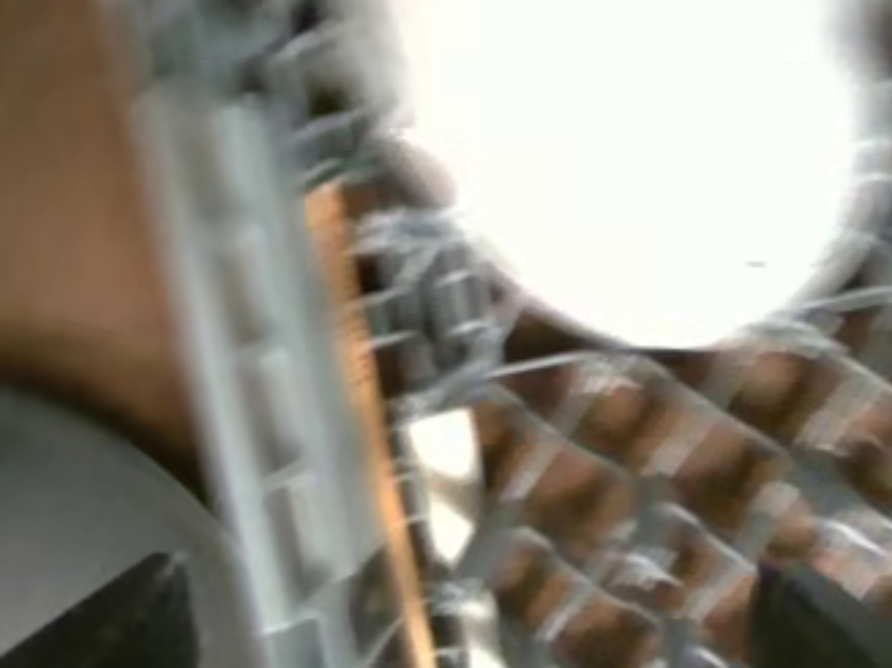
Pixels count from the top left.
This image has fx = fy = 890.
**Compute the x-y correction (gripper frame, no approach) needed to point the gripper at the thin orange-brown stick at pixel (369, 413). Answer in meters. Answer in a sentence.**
To center the thin orange-brown stick at pixel (369, 413) on the tool axis, the gripper moves 0.040 meters to the left and 0.110 meters down.

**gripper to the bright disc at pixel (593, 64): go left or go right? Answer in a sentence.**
For alignment with the bright disc at pixel (593, 64), the direction of travel is right.

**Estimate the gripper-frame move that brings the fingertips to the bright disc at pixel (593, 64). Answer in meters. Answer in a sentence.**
Measured from the fingertips in the gripper frame, the bright disc at pixel (593, 64) lies 0.023 meters to the right, 0.037 meters up and 0.106 meters forward.

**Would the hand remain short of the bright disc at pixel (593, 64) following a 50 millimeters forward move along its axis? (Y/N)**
Y.

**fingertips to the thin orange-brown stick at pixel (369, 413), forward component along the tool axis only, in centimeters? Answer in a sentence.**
Along the tool axis, the thin orange-brown stick at pixel (369, 413) sits beyond the tool tip by 20.6 centimeters.

